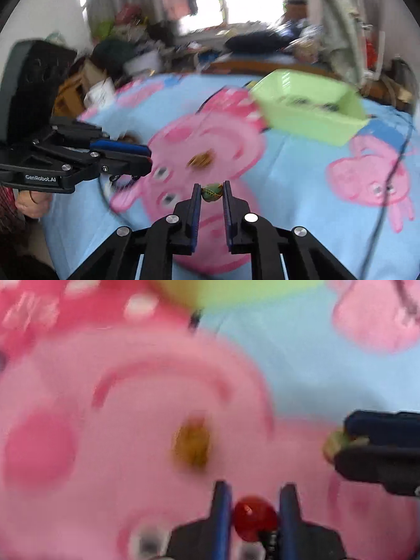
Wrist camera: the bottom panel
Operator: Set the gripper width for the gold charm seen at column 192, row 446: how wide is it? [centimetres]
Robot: 1.9 centimetres
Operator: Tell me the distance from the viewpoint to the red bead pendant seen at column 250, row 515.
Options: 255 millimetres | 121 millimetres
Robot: 121 millimetres
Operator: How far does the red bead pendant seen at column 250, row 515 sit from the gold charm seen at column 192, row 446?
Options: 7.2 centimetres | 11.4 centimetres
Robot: 7.2 centimetres
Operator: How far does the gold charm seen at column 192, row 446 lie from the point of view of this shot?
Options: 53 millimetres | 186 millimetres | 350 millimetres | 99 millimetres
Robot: 186 millimetres
